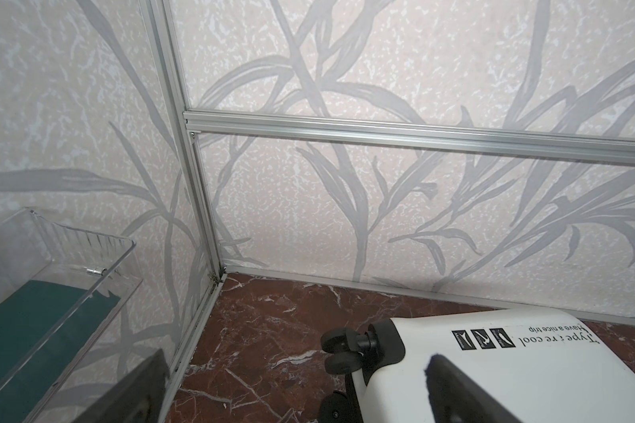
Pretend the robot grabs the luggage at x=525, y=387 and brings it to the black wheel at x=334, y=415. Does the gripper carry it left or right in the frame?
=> left
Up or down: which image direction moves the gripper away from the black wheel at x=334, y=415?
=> up
